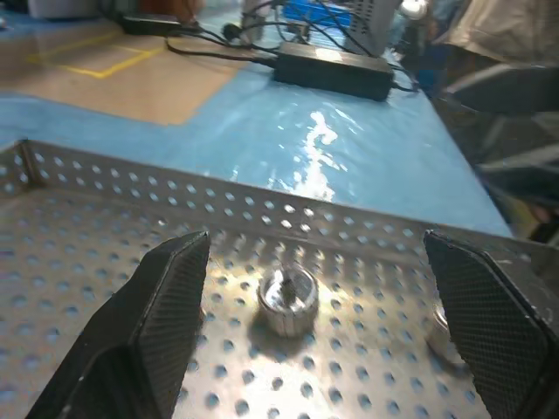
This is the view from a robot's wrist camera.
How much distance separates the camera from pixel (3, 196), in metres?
I'd estimate 0.239 m.
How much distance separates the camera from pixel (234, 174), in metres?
I'd estimate 0.317 m.
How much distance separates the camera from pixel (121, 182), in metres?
I'd estimate 0.260 m.
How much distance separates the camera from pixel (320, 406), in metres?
I'd estimate 0.161 m.
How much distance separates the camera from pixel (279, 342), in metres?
I'd estimate 0.185 m.
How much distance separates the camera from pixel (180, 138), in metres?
I'd estimate 0.359 m.
